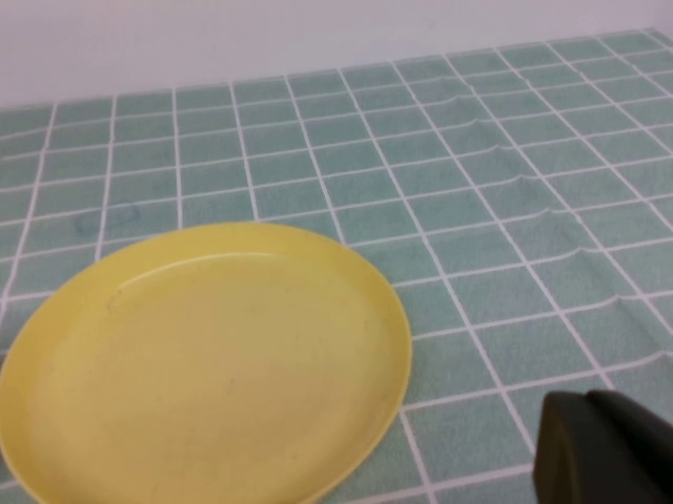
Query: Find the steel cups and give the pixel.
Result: I'd need a view that shows the steel cups, and this one doesn't.
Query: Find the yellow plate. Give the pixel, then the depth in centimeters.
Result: <201, 368>, 33.3 centimeters
